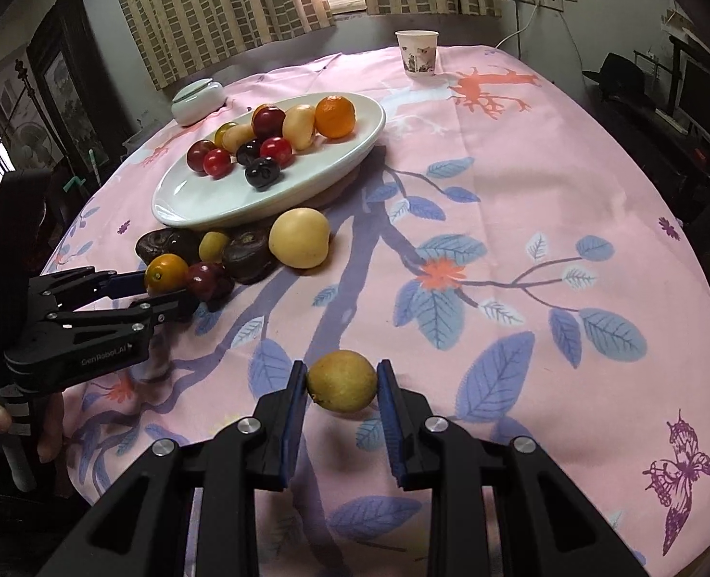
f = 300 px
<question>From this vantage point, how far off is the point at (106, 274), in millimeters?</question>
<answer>162 mm</answer>
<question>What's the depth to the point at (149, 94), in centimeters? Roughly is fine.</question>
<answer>106 cm</answer>
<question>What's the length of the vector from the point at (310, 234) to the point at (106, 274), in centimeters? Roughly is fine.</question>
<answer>16 cm</answer>
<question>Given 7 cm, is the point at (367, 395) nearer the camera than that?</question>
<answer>Nope</answer>
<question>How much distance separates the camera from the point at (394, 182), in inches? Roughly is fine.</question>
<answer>9 in</answer>
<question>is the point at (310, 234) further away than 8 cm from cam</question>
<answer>Yep</answer>
